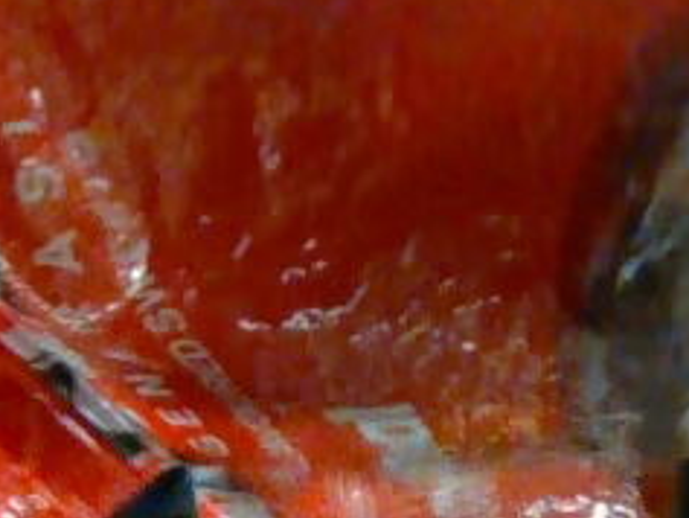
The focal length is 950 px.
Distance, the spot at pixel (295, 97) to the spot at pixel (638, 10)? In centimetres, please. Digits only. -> 3.5
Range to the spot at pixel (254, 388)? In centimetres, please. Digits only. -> 10.1
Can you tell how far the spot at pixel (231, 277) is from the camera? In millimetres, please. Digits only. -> 98
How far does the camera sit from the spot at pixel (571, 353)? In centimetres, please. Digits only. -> 9.7
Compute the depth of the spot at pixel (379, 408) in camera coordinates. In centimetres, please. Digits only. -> 10.0
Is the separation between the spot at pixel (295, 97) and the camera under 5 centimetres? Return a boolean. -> false
